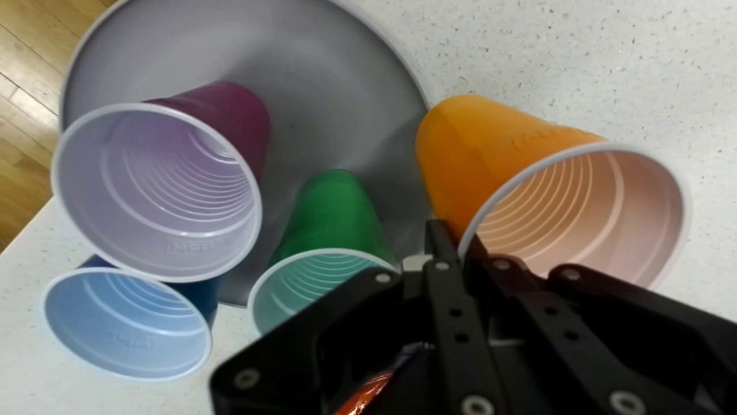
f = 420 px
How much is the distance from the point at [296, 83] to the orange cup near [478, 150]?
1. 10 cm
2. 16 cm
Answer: 2.
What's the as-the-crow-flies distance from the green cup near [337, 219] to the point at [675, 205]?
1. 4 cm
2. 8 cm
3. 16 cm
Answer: 3.
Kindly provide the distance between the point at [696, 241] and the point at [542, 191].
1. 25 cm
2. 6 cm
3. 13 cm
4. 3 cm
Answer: 1.
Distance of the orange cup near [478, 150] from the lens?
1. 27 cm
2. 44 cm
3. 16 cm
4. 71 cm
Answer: 3.
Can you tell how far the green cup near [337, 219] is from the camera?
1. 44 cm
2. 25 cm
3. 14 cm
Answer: 2.
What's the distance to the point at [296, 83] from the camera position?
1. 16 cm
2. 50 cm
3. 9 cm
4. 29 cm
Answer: 4.
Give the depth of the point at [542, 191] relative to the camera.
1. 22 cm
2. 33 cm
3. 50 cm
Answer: 1.
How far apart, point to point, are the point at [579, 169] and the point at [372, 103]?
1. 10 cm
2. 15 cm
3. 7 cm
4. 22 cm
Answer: 2.
